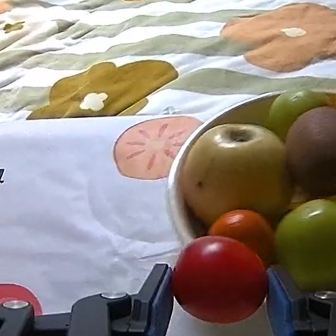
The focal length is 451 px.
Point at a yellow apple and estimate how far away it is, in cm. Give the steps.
Position in the image: (234, 172)
Endpoints: (179, 178), (286, 170)
Apparent span = √((286 - 179)² + (178 - 170)²) = 107 px
Real span ≈ 6.9 cm
Depth = focal length · real span / apparent span = 451 · 6.9 / 107 = 29.1 cm
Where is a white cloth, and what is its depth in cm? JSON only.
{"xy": [65, 233], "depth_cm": 32.4}
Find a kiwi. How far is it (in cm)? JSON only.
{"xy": [324, 154], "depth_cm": 26.1}
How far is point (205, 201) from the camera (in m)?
0.274
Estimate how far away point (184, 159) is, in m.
0.320
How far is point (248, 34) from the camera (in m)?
0.879
